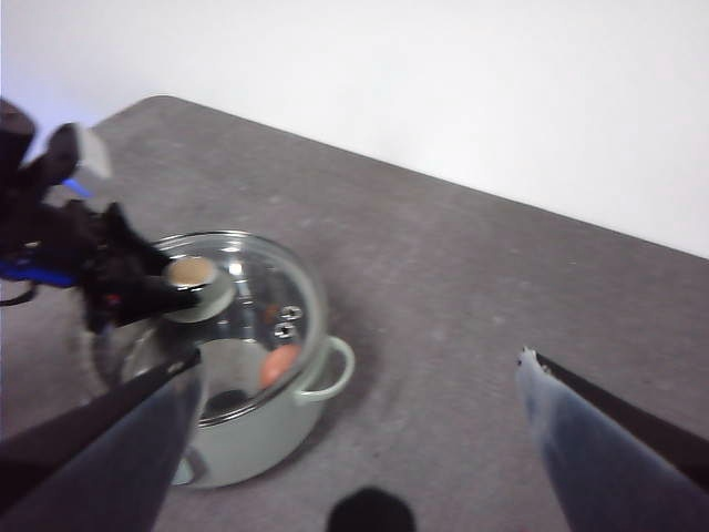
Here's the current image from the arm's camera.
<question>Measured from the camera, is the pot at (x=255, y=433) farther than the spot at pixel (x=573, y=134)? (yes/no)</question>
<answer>No.</answer>
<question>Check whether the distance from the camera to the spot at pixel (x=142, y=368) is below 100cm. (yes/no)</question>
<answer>Yes.</answer>
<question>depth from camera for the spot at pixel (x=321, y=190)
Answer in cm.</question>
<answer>86.5cm.</answer>
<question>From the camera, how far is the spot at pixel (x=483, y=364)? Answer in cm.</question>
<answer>62.4cm.</answer>
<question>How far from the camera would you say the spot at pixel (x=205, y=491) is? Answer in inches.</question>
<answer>19.7in.</answer>
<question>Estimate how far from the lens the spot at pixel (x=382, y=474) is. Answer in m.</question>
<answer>0.519m.</answer>
